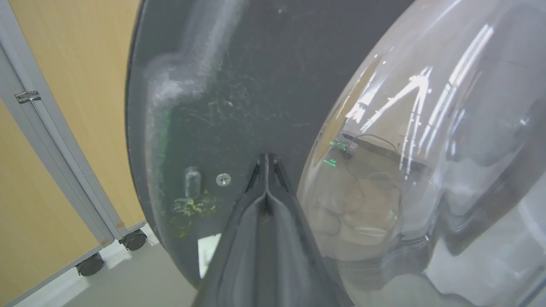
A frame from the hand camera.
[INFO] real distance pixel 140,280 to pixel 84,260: 21 cm
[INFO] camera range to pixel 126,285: 57 cm
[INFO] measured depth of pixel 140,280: 57 cm
